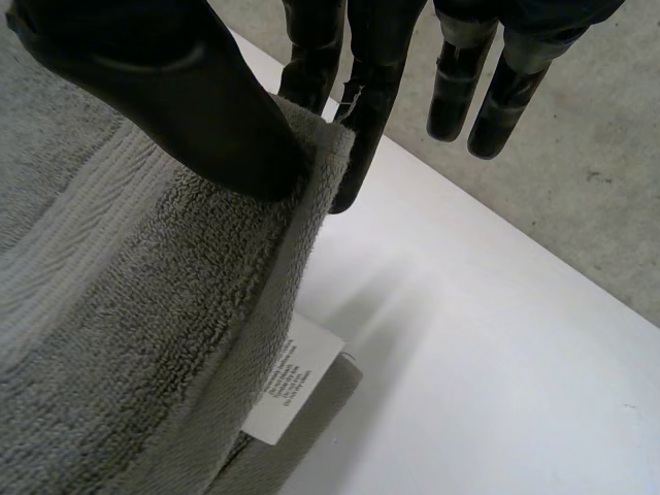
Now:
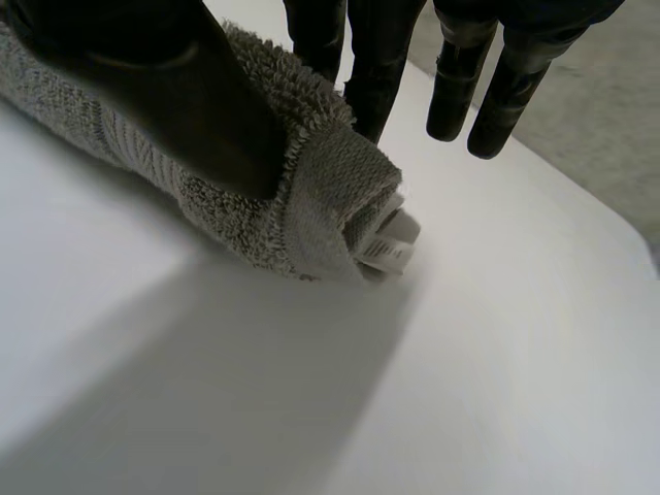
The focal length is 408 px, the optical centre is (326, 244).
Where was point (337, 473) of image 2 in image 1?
out of view
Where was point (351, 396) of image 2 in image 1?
out of view
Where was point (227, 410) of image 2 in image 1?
out of view
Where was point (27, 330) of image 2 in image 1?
out of view
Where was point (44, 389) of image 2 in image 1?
out of view
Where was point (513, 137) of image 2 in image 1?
[539, 244]
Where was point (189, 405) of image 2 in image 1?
out of view
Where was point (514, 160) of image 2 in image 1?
[545, 278]
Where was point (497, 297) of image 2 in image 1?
out of view
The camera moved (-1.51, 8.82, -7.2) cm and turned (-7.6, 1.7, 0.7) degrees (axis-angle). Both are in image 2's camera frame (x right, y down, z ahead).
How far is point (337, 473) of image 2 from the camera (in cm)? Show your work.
In image 1: out of view, so can't triangulate
Depth by eye ≈ 21.3 cm
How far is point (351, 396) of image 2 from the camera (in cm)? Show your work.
In image 1: out of view, so can't triangulate
Depth by eye ≈ 23.9 cm
